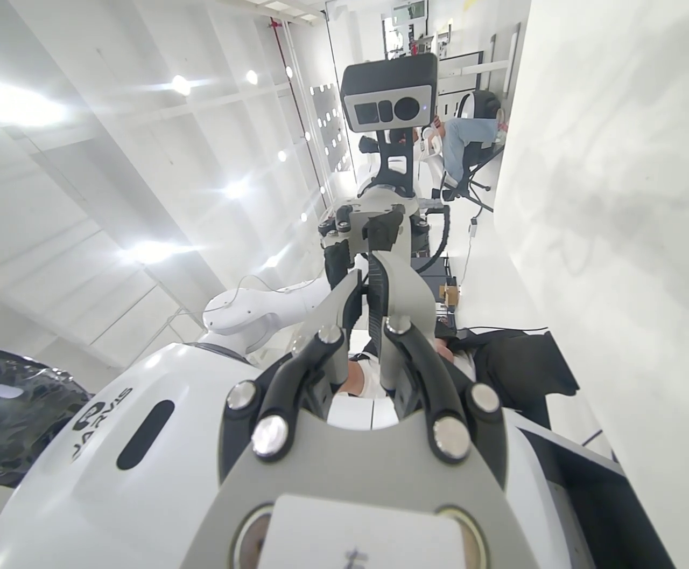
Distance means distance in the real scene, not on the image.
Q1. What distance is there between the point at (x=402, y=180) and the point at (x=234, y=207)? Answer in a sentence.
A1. It comes to 4.28 m.

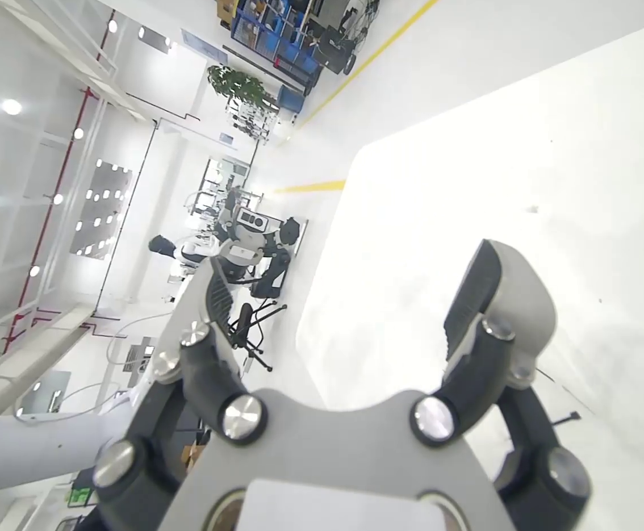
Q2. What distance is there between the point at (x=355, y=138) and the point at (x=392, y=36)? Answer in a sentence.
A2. It comes to 1.10 m.

